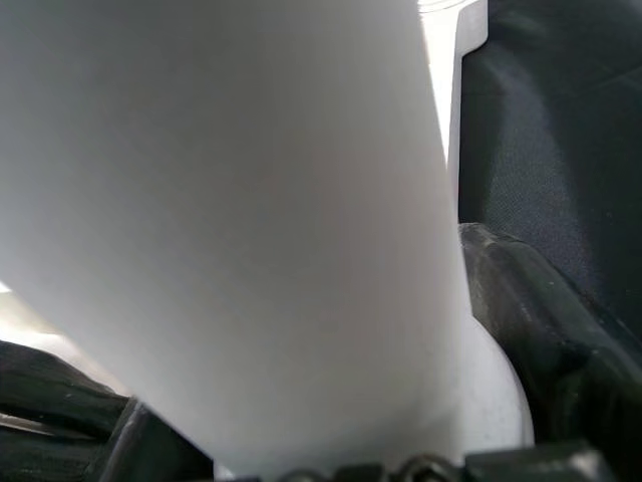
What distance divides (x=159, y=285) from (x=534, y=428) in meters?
0.059

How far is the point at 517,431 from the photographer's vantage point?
0.201ft

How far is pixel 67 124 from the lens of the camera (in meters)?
0.043

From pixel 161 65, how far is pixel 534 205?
19.0cm

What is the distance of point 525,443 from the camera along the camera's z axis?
6.0 centimetres

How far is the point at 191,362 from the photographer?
0.199 ft

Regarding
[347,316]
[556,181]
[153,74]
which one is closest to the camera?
[153,74]

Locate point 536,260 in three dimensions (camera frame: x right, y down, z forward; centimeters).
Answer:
(3.8, 0.4, 7.1)

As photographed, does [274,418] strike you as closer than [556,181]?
Yes

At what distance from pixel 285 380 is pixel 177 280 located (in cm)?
2.5

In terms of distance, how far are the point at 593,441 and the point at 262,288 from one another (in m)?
0.053

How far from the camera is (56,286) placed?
0.055 meters

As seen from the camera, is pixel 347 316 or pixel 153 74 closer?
pixel 153 74

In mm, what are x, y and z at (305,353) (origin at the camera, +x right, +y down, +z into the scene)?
(-3, 19, 64)

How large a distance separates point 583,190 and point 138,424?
0.203 meters

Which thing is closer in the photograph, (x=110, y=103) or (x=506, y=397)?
(x=110, y=103)

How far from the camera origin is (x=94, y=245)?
0.164 ft

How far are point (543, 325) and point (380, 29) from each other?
47mm

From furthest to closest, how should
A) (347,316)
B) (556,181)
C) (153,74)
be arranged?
(556,181) > (347,316) > (153,74)

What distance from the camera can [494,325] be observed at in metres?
0.069

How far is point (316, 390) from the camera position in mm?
68

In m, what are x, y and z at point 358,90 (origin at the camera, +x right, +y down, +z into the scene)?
(0.004, -0.017, 0.049)

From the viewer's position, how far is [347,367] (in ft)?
0.220
